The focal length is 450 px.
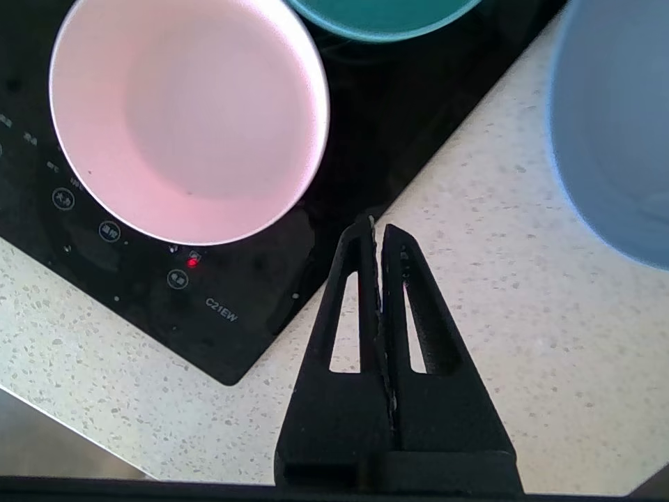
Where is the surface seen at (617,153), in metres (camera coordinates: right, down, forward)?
(0.166, -0.057, 0.265)

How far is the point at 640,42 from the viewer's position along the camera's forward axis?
0.248 metres

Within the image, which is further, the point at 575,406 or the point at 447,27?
the point at 575,406

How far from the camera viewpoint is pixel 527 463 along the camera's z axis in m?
0.333

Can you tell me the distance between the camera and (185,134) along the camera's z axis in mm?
245

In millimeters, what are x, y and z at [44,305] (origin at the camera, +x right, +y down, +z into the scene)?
(-186, 35, 285)

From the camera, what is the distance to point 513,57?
0.247 meters

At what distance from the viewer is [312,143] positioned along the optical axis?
8.64 inches

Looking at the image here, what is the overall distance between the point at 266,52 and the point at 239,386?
213mm

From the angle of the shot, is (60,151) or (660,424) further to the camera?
(660,424)

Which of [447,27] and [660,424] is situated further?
[660,424]

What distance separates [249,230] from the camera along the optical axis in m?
0.218

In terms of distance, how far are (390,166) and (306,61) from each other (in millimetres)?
80

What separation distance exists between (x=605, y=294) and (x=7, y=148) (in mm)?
373

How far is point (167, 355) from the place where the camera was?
29.9cm

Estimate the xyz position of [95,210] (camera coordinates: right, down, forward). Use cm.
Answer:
(-14.0, -2.4, 26.2)

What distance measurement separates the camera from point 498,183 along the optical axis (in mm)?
269

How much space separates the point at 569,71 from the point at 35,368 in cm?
37.4

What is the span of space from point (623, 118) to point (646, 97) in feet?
0.054

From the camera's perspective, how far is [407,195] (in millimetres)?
270

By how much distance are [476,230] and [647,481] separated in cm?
25.1
